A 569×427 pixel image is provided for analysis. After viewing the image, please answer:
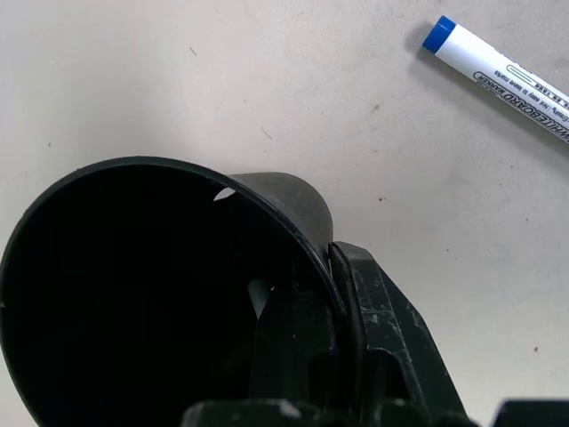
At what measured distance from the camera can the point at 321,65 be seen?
0.155 m

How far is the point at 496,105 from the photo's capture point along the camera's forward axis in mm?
145

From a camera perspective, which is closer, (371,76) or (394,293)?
(394,293)

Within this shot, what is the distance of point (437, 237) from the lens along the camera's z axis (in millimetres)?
162

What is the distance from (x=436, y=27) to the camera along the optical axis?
13.5 cm

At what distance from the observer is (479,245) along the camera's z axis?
6.28 inches

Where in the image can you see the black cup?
(133, 286)

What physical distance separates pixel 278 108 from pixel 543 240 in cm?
13.3

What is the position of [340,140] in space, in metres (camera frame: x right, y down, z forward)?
(0.026, -0.034, 0.162)

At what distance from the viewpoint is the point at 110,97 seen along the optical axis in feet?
0.595

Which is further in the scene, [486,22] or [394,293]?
[486,22]

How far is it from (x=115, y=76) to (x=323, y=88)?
10.7cm

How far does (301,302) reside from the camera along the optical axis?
6.7cm

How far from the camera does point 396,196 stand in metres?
0.162

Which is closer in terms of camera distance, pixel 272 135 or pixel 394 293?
pixel 394 293

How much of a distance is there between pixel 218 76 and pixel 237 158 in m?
0.039

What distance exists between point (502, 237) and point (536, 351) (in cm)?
6.1

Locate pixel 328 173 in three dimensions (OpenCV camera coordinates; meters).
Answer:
(0.020, -0.020, 0.166)
